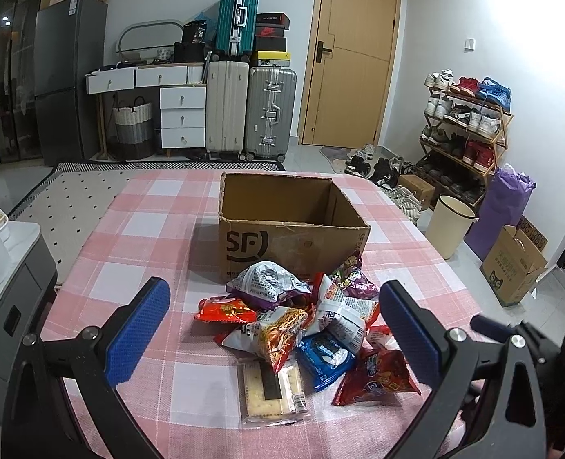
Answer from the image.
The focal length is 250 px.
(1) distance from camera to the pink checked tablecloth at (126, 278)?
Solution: about 31.6 cm
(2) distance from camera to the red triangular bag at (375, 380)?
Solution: about 20.8 cm
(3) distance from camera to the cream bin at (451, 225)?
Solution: about 105.2 cm
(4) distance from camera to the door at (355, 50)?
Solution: about 192.7 cm
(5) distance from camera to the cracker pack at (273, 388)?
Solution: about 21.7 cm
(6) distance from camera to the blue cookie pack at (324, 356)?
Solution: about 24.3 cm
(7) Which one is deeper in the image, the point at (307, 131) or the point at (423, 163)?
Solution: the point at (307, 131)
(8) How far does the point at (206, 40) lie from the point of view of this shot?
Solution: about 140.9 cm
